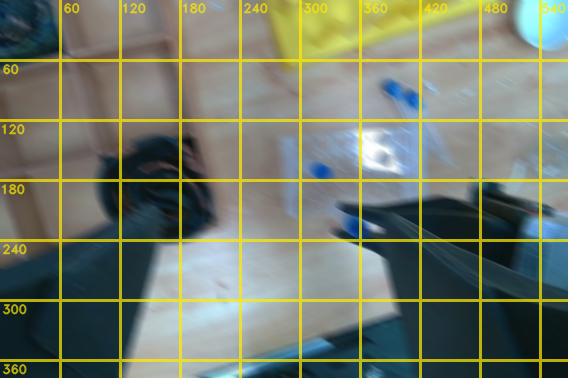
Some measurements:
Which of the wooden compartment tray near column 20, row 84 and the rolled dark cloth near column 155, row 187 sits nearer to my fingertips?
The rolled dark cloth
